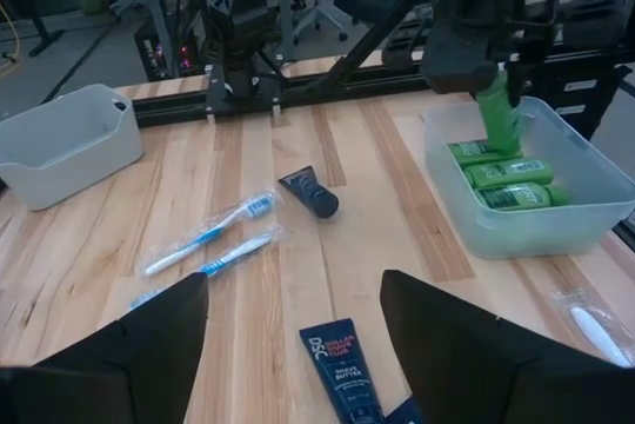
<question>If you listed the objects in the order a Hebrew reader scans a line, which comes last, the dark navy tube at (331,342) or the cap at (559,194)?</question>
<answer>the dark navy tube</answer>
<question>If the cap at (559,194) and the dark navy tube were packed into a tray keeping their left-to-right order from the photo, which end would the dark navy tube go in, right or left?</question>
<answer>left</answer>
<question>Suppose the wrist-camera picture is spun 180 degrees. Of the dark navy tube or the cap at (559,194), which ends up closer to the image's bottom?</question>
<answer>the cap</answer>
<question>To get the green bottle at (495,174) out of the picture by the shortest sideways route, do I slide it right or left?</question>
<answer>right</answer>
